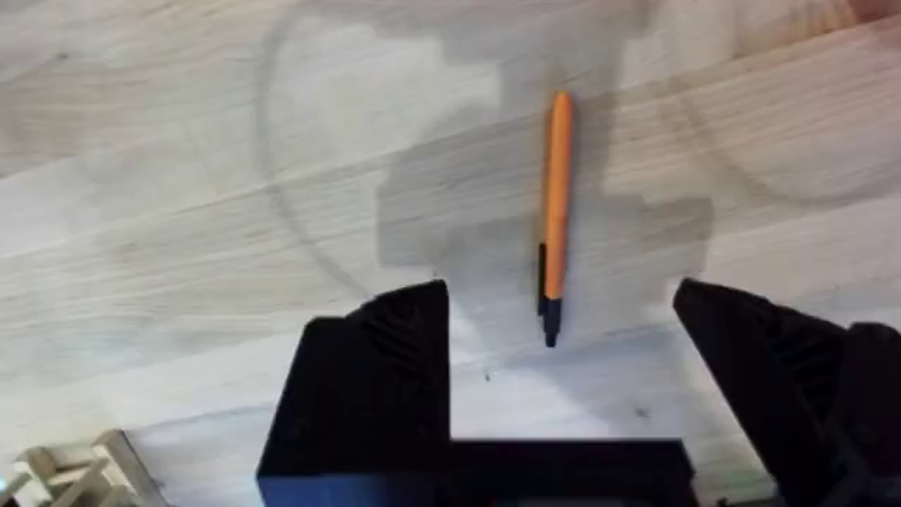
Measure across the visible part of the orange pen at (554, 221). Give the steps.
True span ≈ 14.6 cm
Edge pixels: (547, 345), (562, 92)
Span in pixels = √((562 - 547)² + (345 - 92)²) = 253 px
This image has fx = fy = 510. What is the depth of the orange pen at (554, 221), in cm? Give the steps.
Depth = focal length × true span / span in pixels = 510 × 14.6 / 253 = 29.4 cm
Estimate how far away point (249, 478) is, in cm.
37.5
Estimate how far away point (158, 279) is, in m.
0.321
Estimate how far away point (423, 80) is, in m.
0.268
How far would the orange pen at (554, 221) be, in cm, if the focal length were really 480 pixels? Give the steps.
Depth = focal length × true span / span in pixels = 480 × 14.6 / 253 = 27.7 cm
